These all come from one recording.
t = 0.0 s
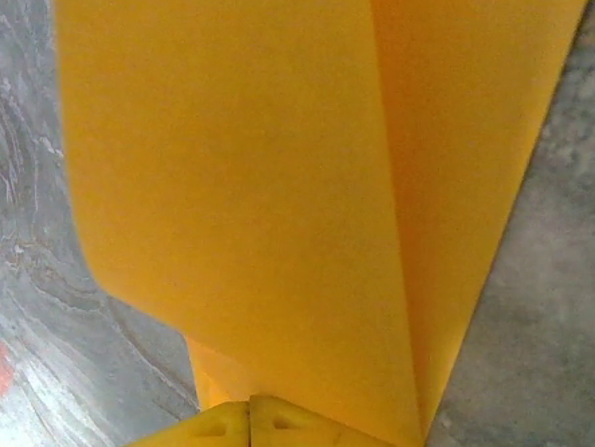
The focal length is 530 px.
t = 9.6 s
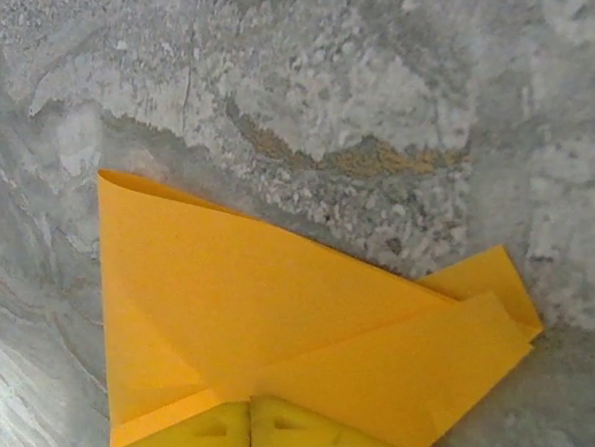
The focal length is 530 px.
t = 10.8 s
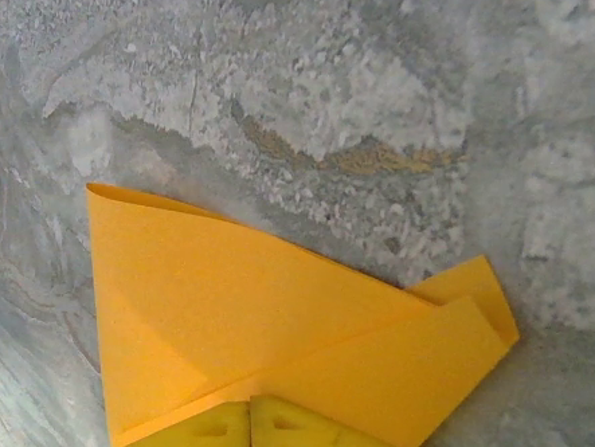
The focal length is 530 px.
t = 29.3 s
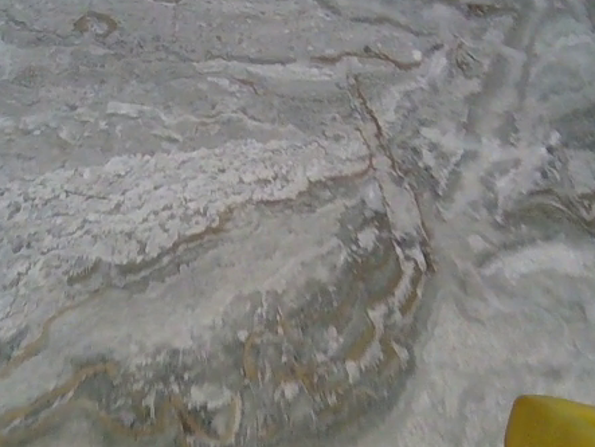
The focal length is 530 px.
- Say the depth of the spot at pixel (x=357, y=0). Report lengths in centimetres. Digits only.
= 22.1
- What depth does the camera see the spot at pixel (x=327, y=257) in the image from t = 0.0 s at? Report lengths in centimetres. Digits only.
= 7.2
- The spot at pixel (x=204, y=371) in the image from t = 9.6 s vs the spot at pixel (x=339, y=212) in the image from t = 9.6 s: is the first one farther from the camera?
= yes
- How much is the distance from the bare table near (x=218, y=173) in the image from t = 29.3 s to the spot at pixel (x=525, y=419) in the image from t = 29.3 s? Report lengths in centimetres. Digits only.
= 11.3
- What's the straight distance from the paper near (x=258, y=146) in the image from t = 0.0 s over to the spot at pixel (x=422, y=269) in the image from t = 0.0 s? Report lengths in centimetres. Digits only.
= 2.9
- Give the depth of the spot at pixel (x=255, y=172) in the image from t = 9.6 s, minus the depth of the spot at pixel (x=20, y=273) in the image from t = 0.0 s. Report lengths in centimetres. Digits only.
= -11.2
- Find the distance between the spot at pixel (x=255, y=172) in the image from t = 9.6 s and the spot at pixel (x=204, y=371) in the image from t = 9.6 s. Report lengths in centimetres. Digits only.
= 4.2
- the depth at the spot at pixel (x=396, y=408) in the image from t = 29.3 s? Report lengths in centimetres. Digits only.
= 15.8
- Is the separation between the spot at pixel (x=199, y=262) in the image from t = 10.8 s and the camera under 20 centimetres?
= yes
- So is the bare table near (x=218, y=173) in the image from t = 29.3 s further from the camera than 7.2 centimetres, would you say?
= yes
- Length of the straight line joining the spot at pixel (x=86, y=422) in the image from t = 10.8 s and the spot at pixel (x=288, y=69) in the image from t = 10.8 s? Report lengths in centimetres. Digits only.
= 13.6
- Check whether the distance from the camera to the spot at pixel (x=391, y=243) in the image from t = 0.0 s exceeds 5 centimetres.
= yes
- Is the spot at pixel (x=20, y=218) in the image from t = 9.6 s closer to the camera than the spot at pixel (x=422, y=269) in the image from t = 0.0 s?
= no
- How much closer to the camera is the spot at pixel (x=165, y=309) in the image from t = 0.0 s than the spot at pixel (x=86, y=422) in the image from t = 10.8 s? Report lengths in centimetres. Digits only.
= 5.3
